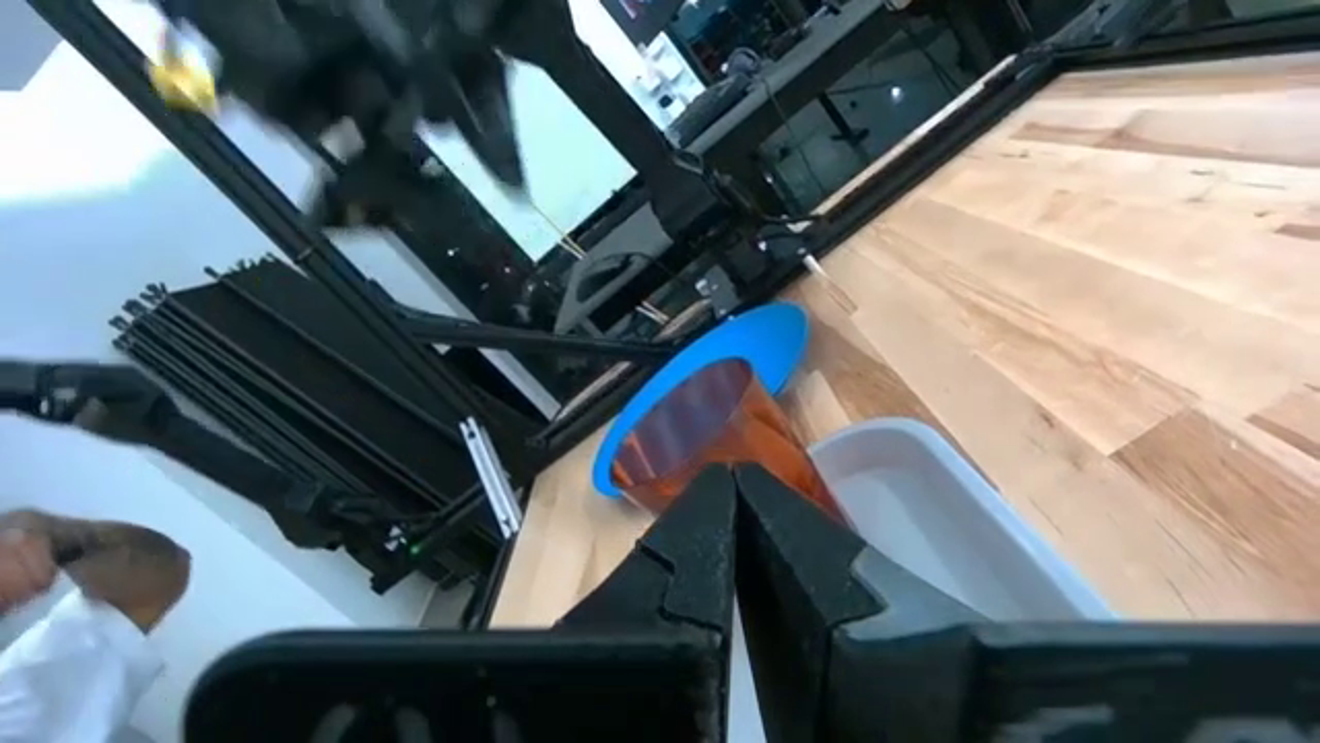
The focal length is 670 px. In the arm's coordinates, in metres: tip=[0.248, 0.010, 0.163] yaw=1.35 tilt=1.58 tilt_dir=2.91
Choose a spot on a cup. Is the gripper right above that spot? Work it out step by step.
Cup: pixel (710, 446)
Where the gripper would land: below the image
Gap right in the image ≈ -0.042 m
Gap up in the image ≈ 0.167 m
Image right, in the arm's axes = (cos(yaw), sin(yaw)) = (cos(1.35), sin(1.35)) = (0.219, 0.976)
Image up, in the arm's axes = (-sin(yaw), cos(yaw)) = (-0.976, 0.219)
Move = gap right × image right + gap up × image up = -0.042 × (0.219, 0.976) + 0.167 × (-0.976, 0.219) = (-0.172, -0.004) m
New position = tip + move = (0.248, 0.010) + (-0.172, -0.004) = (0.076, 0.006) m
Length of the move = √((-0.172)² + (-0.004)²) = 0.172 m
Lined up (within 0.02 m)? 0.172 ≥ 0.02, so no
